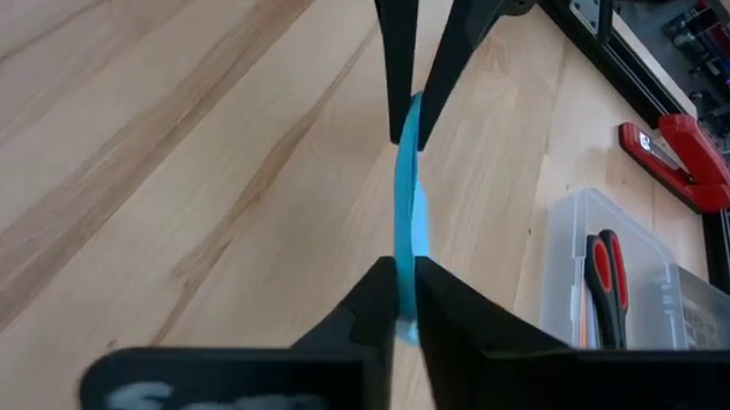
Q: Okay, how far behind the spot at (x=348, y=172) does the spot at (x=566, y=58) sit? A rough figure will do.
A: approx. 20 cm
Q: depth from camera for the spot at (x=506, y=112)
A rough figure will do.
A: approx. 34 cm
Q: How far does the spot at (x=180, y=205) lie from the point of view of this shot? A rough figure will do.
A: approx. 18 cm
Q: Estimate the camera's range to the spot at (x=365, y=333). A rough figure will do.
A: approx. 6 cm
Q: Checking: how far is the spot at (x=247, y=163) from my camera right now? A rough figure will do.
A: approx. 20 cm
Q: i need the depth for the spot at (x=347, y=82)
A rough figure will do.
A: approx. 25 cm
